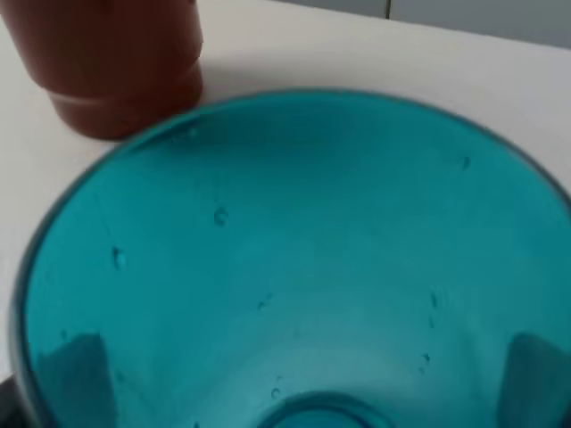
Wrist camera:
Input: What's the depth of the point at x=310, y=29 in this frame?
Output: I'd estimate 28.7 cm.
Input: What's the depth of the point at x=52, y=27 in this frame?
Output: I'd estimate 18.8 cm.
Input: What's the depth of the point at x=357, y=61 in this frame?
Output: I'd estimate 26.7 cm.
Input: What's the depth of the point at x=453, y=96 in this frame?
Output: I'd estimate 24.6 cm.
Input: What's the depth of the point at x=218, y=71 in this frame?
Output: I'd estimate 26.6 cm.
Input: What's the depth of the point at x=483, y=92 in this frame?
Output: I'd estimate 24.7 cm.
